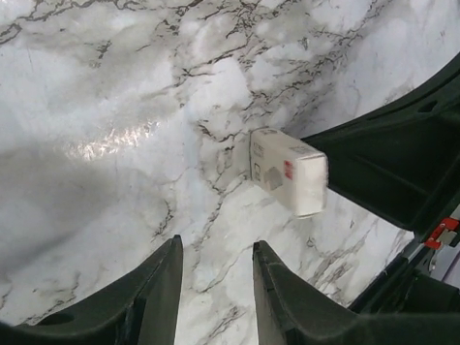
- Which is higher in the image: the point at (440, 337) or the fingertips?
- the fingertips
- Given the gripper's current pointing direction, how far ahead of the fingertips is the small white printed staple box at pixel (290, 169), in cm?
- about 4.5 centimetres
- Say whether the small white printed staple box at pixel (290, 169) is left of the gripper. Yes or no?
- no
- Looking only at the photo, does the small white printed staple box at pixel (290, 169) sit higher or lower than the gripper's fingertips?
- higher
